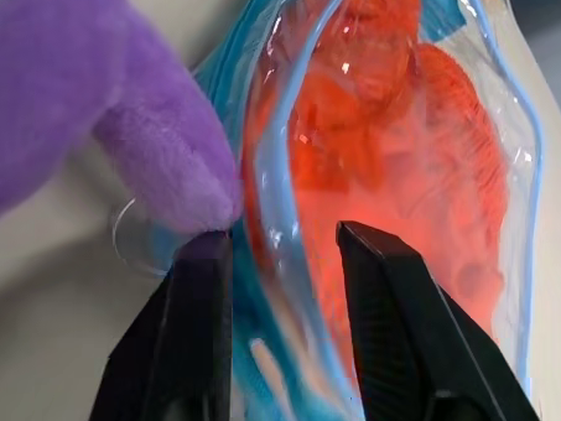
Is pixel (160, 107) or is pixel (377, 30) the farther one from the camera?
Pixel (377, 30)
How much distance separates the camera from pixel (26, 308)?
~9.9 cm
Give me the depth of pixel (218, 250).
~8.2 cm
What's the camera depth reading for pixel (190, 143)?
~8.8 cm
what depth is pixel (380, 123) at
~17.7 cm
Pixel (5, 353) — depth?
~9.5 cm
